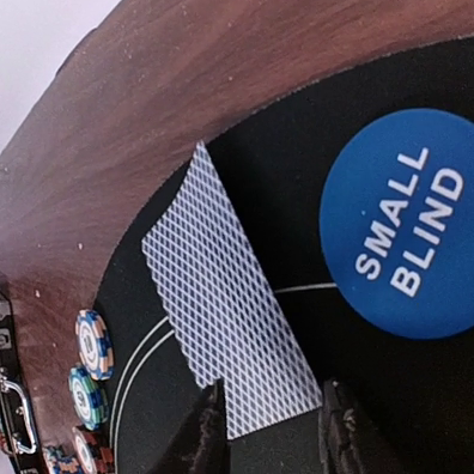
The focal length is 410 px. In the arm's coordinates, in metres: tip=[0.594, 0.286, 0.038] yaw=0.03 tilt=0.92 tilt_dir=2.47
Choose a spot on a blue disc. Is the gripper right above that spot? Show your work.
Blue disc: pixel (424, 212)
Going straight down, the gripper lands at: (303, 391)
Offset right in the image ≈ 0.035 m
Offset up in the image ≈ 0.046 m
Image right, in the arm's axes = (cos(yaw), sin(yaw)) = (cos(0.03), sin(0.03)) = (1.000, 0.030)
Image up, in the arm's axes = (-sin(yaw), cos(yaw)) = (-0.030, 1.000)
Move = offset right × image right + offset up × image up = 0.035 × (1.000, 0.030) + 0.046 × (-0.030, 1.000) = (0.034, 0.047) m
Goal = tip + move = (0.594, 0.286) + (0.034, 0.047) = (0.628, 0.333) m
Distance to move = √(0.034² + 0.047²) = 0.058 m
Lined up (within 0.02 m)? 0.058 ≥ 0.02, so no
